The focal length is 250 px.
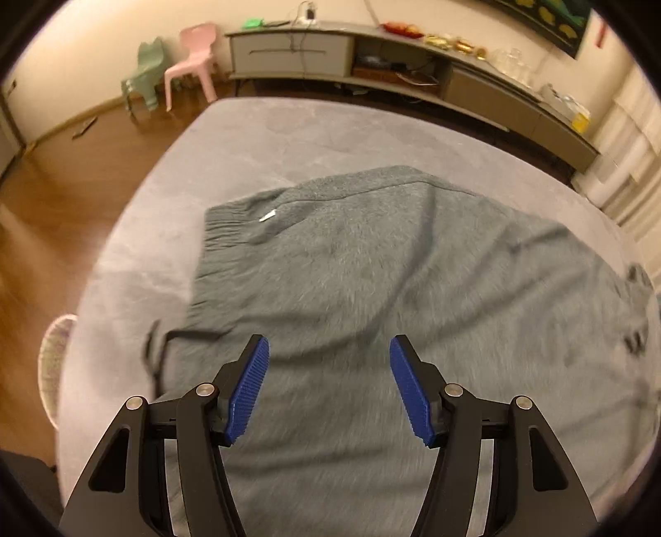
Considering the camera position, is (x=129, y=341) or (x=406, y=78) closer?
(x=129, y=341)

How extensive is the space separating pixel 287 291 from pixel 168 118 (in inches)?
65.78

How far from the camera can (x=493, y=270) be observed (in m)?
0.21

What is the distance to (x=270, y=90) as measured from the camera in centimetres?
123.7

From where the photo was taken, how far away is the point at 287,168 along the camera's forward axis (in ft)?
0.87

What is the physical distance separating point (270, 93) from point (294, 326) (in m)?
1.56

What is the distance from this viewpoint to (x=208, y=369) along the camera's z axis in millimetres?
172

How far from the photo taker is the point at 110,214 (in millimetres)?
827

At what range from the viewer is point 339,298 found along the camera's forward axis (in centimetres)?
19.4

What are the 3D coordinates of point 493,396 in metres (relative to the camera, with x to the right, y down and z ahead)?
(0.142, 0.104, 0.163)

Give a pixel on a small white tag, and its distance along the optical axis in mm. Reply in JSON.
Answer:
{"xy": [267, 216], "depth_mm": 232}

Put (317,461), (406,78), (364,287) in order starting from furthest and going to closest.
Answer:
(406,78)
(364,287)
(317,461)

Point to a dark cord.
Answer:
(165, 343)

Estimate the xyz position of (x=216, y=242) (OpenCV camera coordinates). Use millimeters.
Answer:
(-104, -31, 225)

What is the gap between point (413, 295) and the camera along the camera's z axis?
0.20 m

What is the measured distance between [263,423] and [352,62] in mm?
1506

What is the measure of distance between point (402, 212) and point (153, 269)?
0.25 m

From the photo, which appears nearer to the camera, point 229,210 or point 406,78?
point 229,210

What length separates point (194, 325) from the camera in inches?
7.46
